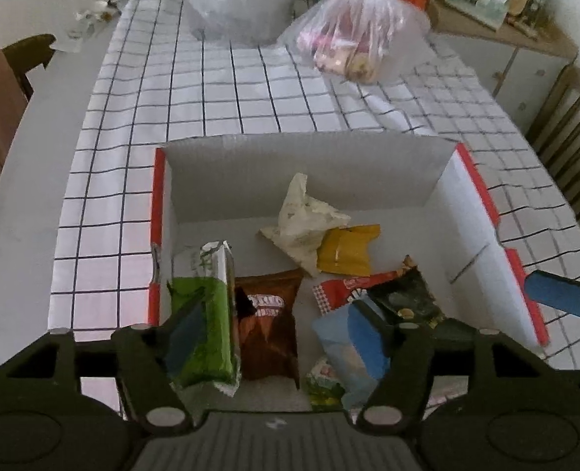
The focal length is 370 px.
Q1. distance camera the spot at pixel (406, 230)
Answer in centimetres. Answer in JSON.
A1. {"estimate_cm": 39.3}

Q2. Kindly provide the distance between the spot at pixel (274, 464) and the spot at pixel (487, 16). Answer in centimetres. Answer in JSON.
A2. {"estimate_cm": 103.4}

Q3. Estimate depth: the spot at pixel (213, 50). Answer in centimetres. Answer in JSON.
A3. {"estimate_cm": 55.1}

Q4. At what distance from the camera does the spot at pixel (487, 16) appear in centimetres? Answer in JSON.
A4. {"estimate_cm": 72.4}

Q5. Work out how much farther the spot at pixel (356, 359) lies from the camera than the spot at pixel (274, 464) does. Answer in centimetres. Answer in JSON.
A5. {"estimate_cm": 22.6}

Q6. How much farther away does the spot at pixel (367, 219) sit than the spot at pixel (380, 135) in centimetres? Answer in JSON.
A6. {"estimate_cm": 8.2}

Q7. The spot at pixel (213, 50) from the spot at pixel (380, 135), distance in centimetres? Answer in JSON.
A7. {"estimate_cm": 38.4}

